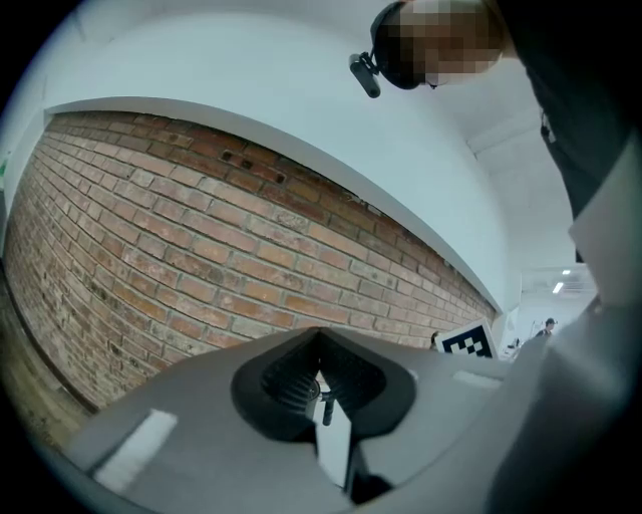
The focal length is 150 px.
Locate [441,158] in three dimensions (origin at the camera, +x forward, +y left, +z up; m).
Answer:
(0.587, -0.648, 0.518)

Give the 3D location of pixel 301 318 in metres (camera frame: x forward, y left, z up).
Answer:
(0.438, 0.054, -0.191)

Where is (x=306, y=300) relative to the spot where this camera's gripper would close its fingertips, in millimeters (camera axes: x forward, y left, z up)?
(337, 47, -82)

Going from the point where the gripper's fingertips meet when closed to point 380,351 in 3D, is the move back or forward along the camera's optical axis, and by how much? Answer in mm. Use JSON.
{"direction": "back", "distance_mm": 43}

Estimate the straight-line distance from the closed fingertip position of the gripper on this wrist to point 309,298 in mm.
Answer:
352

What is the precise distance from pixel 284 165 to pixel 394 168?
363 mm

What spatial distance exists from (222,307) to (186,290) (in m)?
0.113

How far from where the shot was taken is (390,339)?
0.557 m

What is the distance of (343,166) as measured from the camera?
0.374m

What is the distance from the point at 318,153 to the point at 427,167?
1.658 ft

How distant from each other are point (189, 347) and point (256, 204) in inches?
18.40

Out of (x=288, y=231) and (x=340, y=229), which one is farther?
(x=340, y=229)

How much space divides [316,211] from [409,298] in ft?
1.792

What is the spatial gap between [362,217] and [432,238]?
0.318 meters

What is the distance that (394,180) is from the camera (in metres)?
0.424

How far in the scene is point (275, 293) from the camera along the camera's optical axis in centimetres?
41.7

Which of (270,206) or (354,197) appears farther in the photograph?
(354,197)

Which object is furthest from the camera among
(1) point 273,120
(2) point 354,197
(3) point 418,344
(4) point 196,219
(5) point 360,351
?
(3) point 418,344

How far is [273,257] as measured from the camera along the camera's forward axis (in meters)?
0.423

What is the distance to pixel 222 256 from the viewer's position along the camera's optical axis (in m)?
0.373

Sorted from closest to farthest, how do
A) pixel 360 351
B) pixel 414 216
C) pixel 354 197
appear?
pixel 360 351, pixel 414 216, pixel 354 197

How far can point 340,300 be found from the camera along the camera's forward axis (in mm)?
487

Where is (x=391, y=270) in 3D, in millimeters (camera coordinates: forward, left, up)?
(572, -291, -59)

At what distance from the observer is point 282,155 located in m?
0.444

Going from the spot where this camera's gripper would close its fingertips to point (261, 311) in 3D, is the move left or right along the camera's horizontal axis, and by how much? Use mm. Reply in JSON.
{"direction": "left", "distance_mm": 172}

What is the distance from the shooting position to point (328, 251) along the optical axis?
1.584ft

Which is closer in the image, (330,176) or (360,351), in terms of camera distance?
(360,351)
